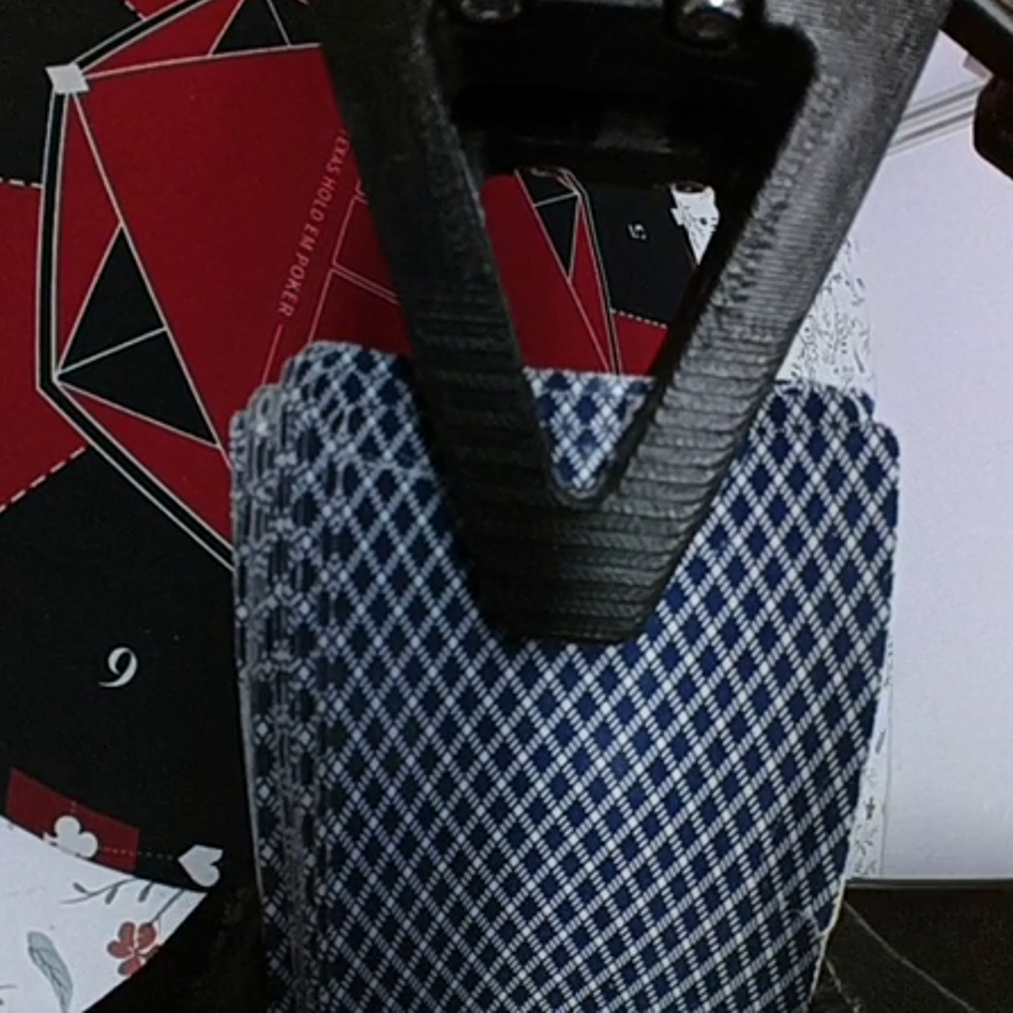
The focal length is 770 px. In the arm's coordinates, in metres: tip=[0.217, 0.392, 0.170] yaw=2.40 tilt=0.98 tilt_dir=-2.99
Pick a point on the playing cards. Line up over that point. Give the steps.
Playing cards: pixel (572, 742)
Spot straight below the gripper: (517, 859)
Offset right in the picture ≈ -0.013 m (measured in the arm's xy plane; from this camera angle, the point appears right of the landing spot)
Offset up in the picture ≈ 0.018 m
Picture right, in the arm's axes = (cos(yaw), sin(yaw)) = (cos(2.40), sin(2.40)) = (-0.737, 0.675)
Picture up, in the arm's axes = (-sin(yaw), cos(yaw)) = (-0.675, -0.737)
Move = offset right × picture right + offset up × picture up = -0.013 × (-0.737, 0.675) + 0.018 × (-0.675, -0.737) = (-0.003, -0.022) m
Target = tip + move = (0.217, 0.392) + (-0.003, -0.022) = (0.214, 0.370) m
Length of the move = √((-0.003)² + (-0.022)²) = 0.022 m
Lined up before moving (within 0.02 m)? 0.022 ≥ 0.02, so no
